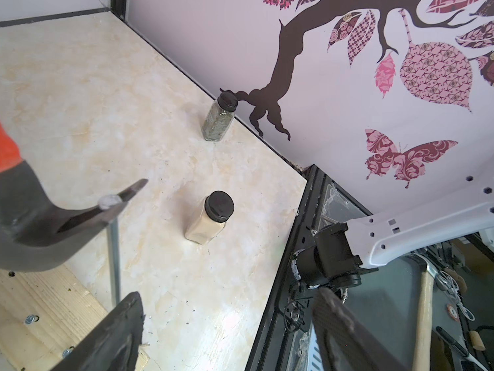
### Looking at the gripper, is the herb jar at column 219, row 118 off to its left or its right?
left

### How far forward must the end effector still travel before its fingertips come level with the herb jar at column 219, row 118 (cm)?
Something like 41.6 centimetres.

